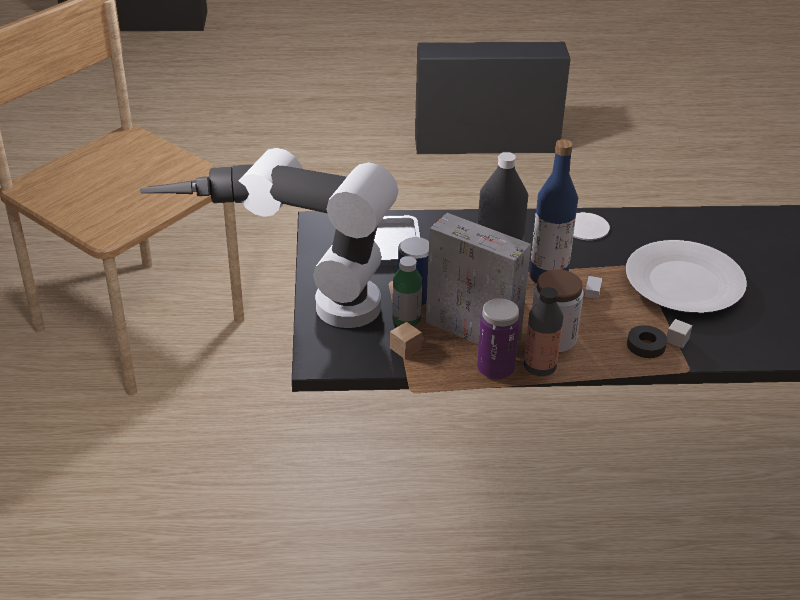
In this picture, how far from the camera is the block located at <593, 287>?
1: 2.25 m
2: 4.18 m
=> 1
In this picture, how far from the camera is the jar located at <498, 338>?
1: 0.75 m
2: 1.22 m
3: 0.46 m
4: 2.00 m
=> 4
In this picture, how far from the camera is the surface at <367, 236>?
1: 4.49 m
2: 2.07 m
3: 9.77 m
4: 0.95 m
=> 2
In this picture, how far from the camera is the plate located at <686, 276>?
1: 2.31 m
2: 0.48 m
3: 5.04 m
4: 1.05 m
=> 1
In this picture, how far from the camera is the bottle located at <407, 293>?
1: 5.02 m
2: 1.38 m
3: 3.27 m
4: 2.12 m
=> 4
In this picture, how far from the camera is the surface at <673, 246>?
1: 5.11 m
2: 2.36 m
3: 0.50 m
4: 1.09 m
=> 2
Which one is closer up, the surface at <447, 474> or the surface at <260, 6>?
1: the surface at <447, 474>
2: the surface at <260, 6>
=> 1
How far away from the viewer does the surface at <222, 184> sit?
1: 3.60 m
2: 2.21 m
=> 2
